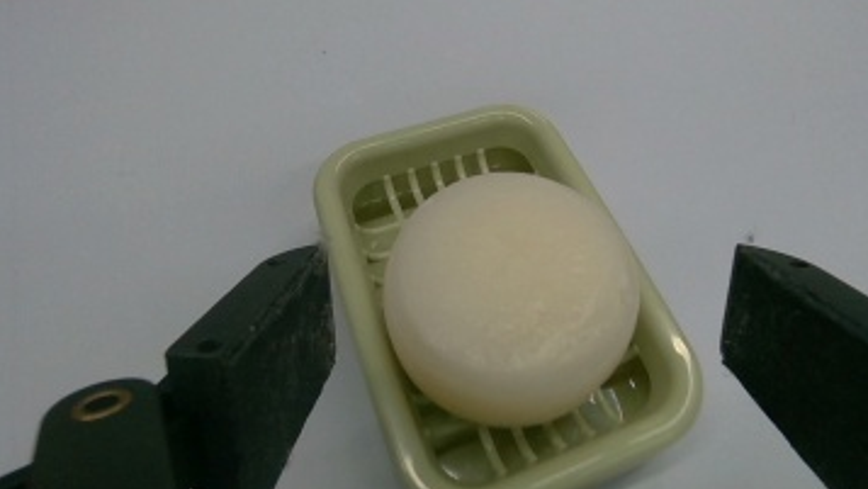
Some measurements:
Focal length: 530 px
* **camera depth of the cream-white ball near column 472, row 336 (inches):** 5.0
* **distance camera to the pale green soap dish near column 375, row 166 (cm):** 17.7
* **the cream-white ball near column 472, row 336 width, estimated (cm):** 6.6
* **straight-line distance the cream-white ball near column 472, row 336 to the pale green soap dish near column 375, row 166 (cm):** 7.7
